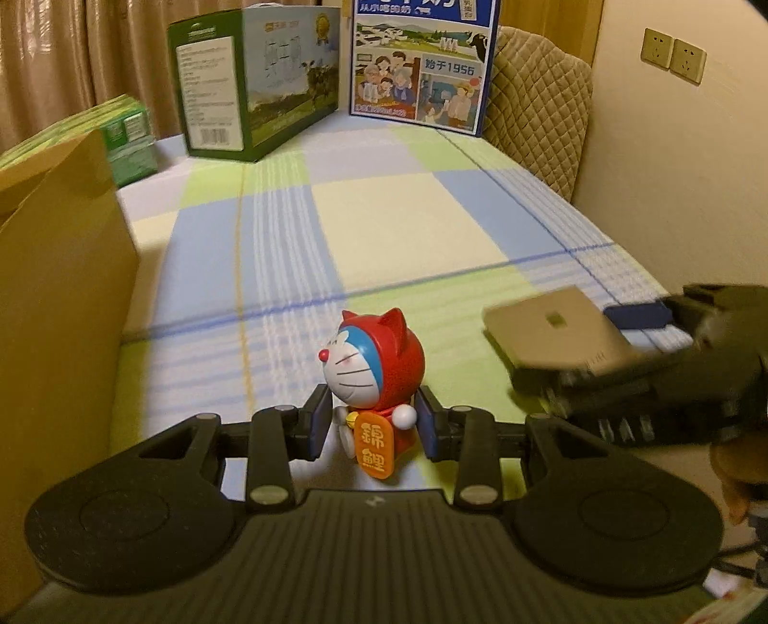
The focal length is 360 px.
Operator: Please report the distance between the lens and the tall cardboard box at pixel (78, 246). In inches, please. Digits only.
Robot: 6.3
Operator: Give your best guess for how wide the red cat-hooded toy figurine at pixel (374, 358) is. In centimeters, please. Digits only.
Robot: 3.4
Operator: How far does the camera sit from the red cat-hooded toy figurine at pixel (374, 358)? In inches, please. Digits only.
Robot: 5.4
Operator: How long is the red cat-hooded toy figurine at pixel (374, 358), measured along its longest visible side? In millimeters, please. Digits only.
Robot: 60
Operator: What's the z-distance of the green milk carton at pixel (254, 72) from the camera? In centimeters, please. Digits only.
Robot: 33.9
